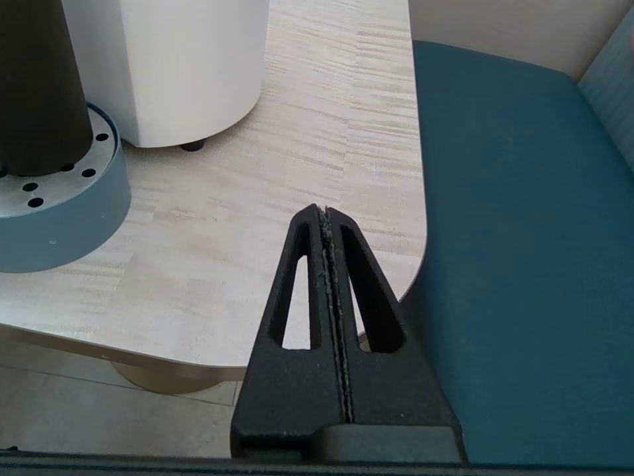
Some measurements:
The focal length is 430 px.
distance from camera to point x=241, y=275?
1) 15.5 centimetres 2) 45.6 centimetres 3) 26.6 centimetres
3
Q: distance between point x=89, y=116 and point x=621, y=198?
1) 93.4 centimetres 2) 49.5 centimetres
1
what depth is point x=621, y=198 at
1) 85.0 centimetres 2) 59.2 centimetres
1
Which is nearer in depth, point x=563, y=84 or point x=174, y=389?
1) point x=174, y=389 2) point x=563, y=84
1
What's the camera depth reading for point x=52, y=67?
1) 12.9 centimetres 2) 20.0 centimetres
2
